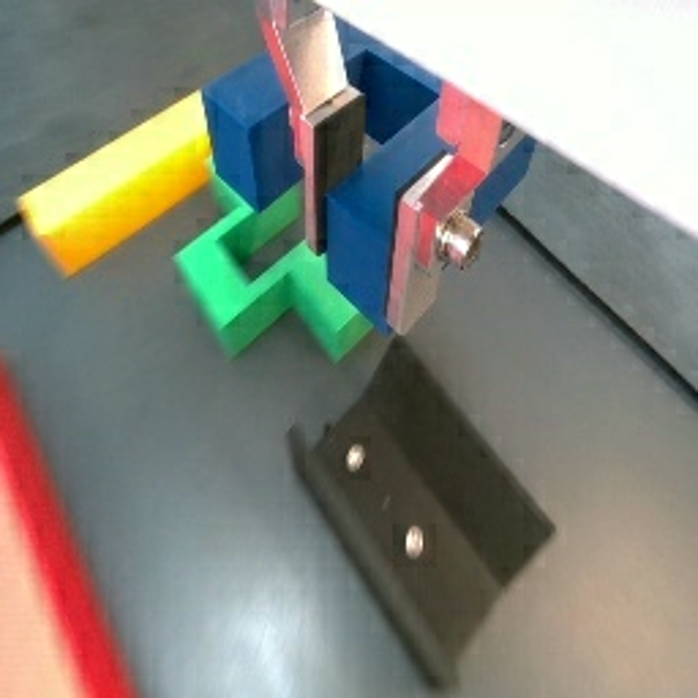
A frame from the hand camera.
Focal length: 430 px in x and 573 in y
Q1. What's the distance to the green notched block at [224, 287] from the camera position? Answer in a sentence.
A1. The green notched block at [224, 287] is at a depth of 0.287 meters.

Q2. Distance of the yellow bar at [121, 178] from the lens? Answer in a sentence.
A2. The yellow bar at [121, 178] is at a depth of 0.317 meters.

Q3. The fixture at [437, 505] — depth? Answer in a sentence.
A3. The distance from the camera to the fixture at [437, 505] is 0.255 meters.

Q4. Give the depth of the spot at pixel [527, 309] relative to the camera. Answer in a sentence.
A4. The scene depth at the spot at pixel [527, 309] is 0.320 meters.

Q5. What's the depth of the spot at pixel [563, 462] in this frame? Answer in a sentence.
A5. The distance from the camera to the spot at pixel [563, 462] is 0.273 meters.

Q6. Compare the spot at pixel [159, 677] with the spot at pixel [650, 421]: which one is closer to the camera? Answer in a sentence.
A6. Measured from the camera, the closer of the spot at pixel [159, 677] and the spot at pixel [650, 421] is the spot at pixel [159, 677].

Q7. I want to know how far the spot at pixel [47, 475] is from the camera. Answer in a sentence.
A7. The spot at pixel [47, 475] sits 0.266 meters from the camera.

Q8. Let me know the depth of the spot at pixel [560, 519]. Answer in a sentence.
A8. The camera's distance to the spot at pixel [560, 519] comes out to 0.259 meters.

